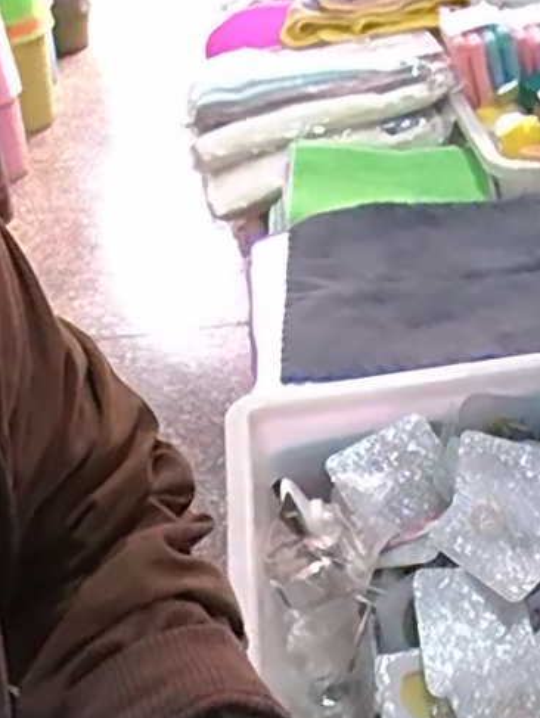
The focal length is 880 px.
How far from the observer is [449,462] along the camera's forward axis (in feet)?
1.991

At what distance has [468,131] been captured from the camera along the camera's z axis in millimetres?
1007

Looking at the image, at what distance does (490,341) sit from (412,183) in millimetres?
323

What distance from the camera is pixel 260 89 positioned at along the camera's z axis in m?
1.091

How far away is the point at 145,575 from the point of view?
1.025ft

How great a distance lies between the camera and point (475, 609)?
1.763 ft

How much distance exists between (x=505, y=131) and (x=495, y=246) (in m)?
0.211

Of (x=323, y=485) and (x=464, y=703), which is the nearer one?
(x=464, y=703)

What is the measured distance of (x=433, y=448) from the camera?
2.042 ft

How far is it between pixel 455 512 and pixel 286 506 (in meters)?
0.118

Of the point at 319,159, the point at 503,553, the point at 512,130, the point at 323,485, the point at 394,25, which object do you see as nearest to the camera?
the point at 503,553

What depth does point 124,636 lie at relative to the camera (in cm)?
30.6

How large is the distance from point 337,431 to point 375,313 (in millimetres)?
153

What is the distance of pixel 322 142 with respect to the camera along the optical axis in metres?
1.058

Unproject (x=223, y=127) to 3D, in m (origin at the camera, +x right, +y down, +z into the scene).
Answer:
(-0.051, -0.266, 1.080)

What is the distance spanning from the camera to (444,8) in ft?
3.682

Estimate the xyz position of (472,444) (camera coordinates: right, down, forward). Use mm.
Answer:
(142, 60, 603)

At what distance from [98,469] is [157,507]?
1.19 inches

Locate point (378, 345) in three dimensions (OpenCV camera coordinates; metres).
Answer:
(0.090, -0.010, 0.722)

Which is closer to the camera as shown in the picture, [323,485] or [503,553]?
[503,553]

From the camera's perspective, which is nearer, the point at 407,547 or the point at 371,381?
the point at 407,547

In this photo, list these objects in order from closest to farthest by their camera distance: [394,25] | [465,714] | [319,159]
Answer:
[465,714] < [319,159] < [394,25]

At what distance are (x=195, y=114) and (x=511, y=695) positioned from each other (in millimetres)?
813
